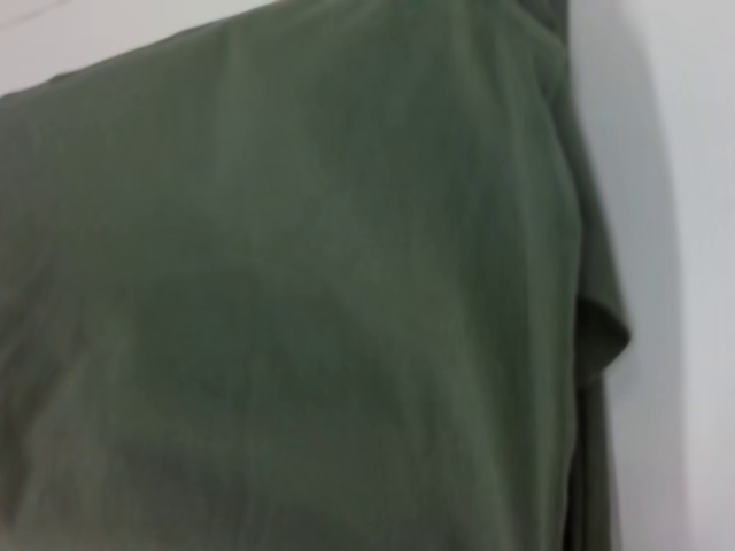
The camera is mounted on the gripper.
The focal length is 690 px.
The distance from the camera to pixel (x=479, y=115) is 23 centimetres.
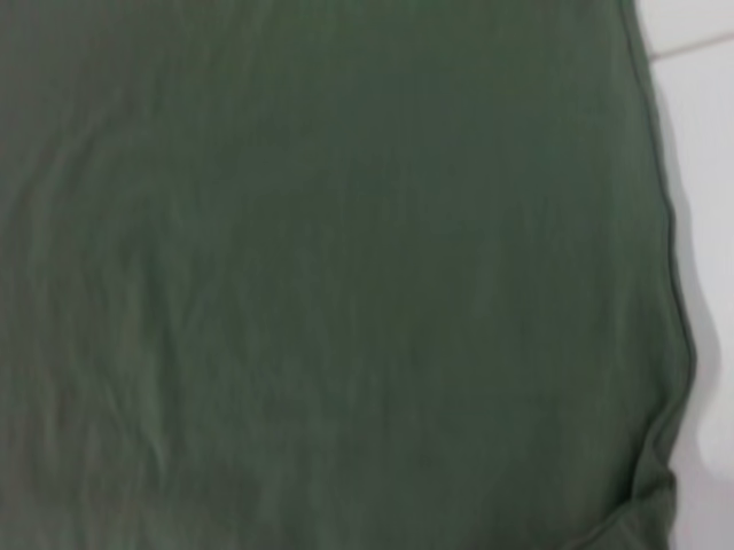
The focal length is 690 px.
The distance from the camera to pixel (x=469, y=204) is 31 centimetres.
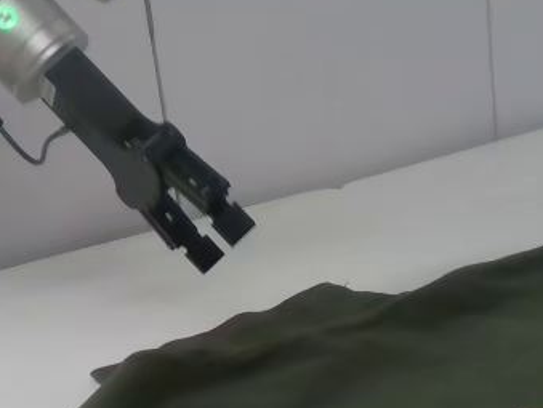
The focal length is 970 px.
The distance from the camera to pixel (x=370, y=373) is 51 centimetres.
